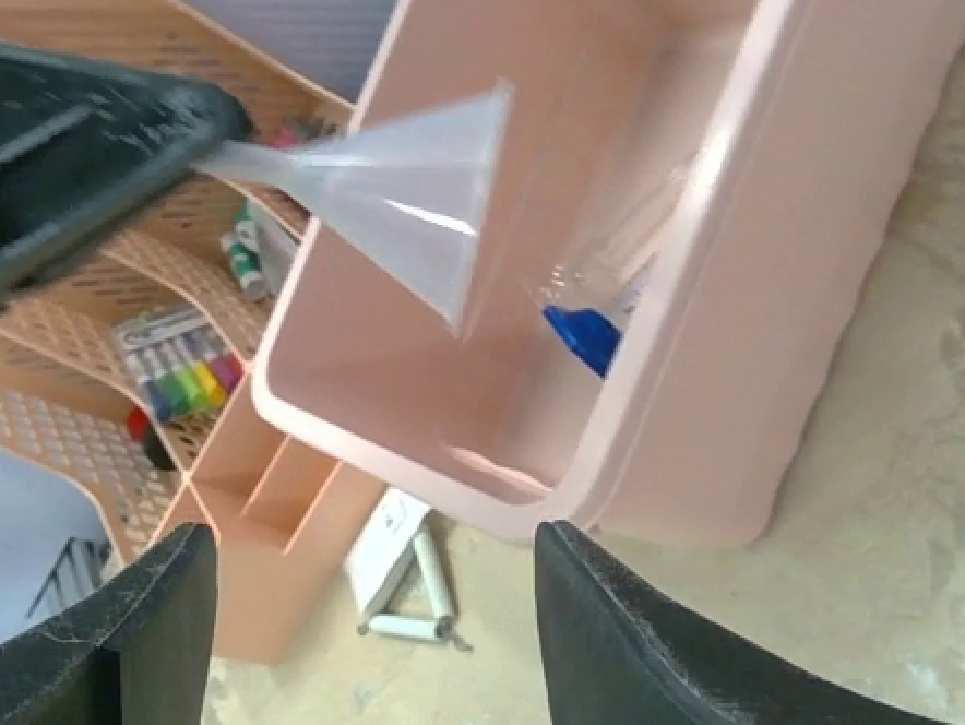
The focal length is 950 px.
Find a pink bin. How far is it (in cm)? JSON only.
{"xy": [717, 36], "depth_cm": 47.2}
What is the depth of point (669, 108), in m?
0.487
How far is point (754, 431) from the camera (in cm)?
35.8
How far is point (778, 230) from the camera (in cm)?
31.9
